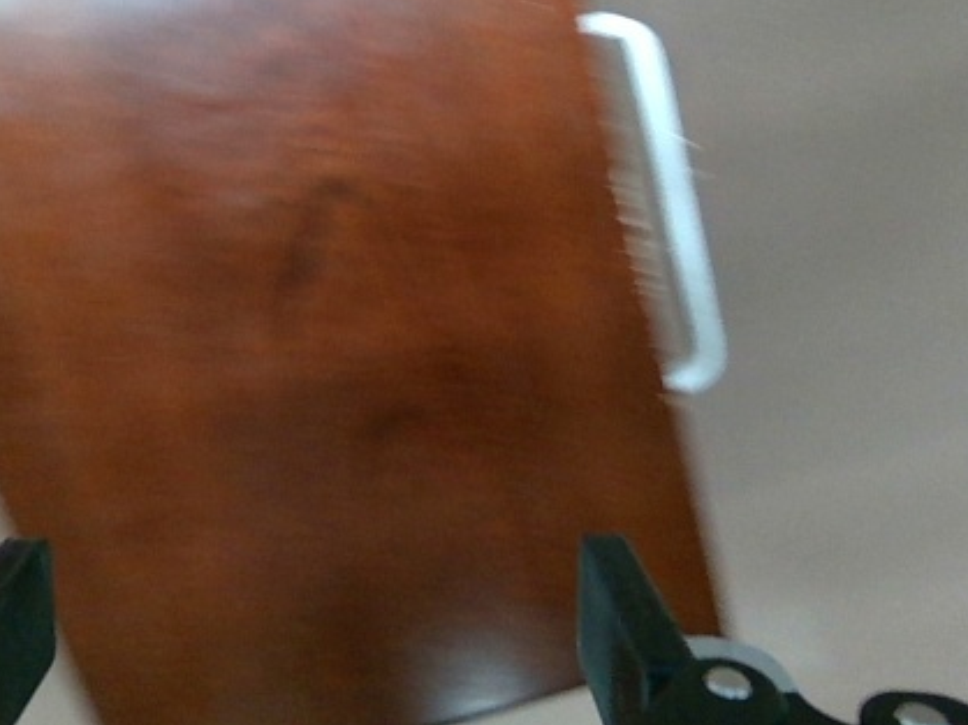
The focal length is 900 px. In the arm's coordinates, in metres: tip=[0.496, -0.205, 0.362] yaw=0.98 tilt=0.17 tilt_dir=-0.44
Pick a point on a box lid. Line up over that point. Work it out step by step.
Box lid: pixel (274, 267)
Going straight down, the gripper lands at: (331, 296)
Offset right in the picture: about -0.020 m
Offset up in the picture: about 0.010 m
Picture right, in the arm's axes = (cos(yaw), sin(yaw)) = (cos(0.98), sin(0.98)) = (0.557, 0.830)
Picture up, in the arm's axes = (-sin(yaw), cos(yaw)) = (-0.830, 0.557)
Move = offset right * picture right + offset up * picture up = -0.020 * (0.557, 0.830) + 0.010 * (-0.830, 0.557) = (-0.019, -0.011) m
Target = tip + move = (0.496, -0.205) + (-0.019, -0.011) = (0.477, -0.216) m
Length of the move = sqrt((-0.019)^2 + (-0.011)^2) = 0.022 m
Lined up already (within 0.02 m)? 0.022 >= 0.02, so no
